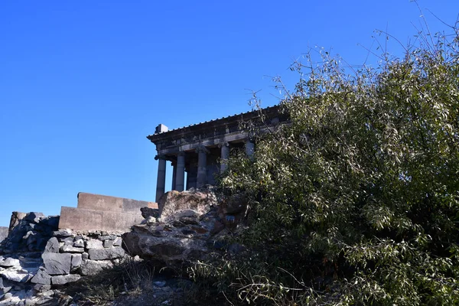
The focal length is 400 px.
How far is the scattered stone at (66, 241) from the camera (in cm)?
971.1
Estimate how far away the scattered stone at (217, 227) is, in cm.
779.3
